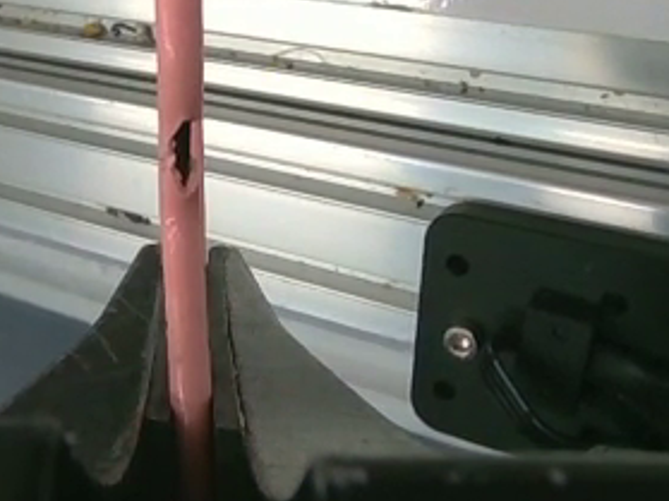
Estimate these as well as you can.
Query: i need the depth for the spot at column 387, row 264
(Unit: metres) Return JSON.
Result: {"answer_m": 0.286}
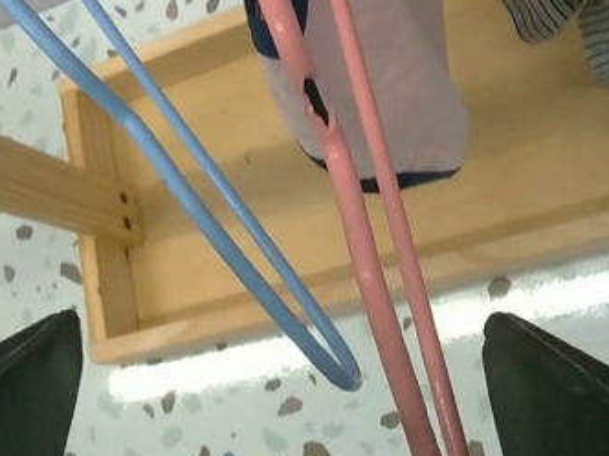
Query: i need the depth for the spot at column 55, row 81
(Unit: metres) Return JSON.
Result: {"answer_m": 0.661}
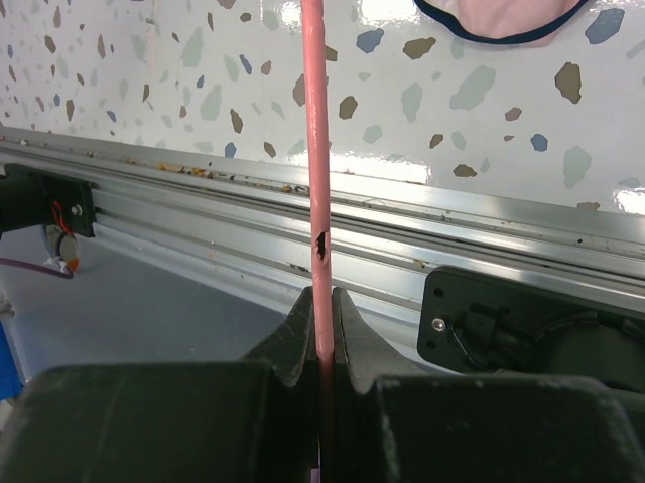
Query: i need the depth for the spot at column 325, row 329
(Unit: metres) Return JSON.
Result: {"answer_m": 0.089}
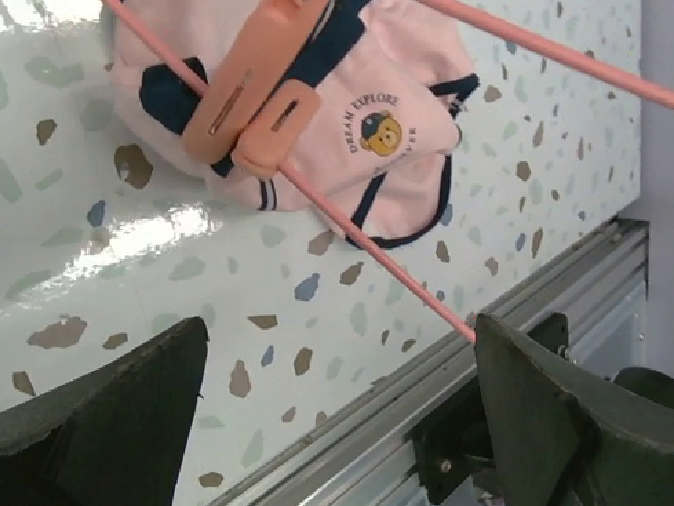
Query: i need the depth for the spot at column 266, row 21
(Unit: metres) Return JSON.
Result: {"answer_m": 0.135}
